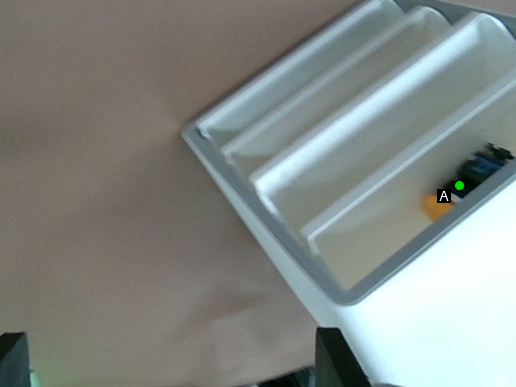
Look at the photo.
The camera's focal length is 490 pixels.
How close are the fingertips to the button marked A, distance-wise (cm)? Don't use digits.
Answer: thirty-one centimetres
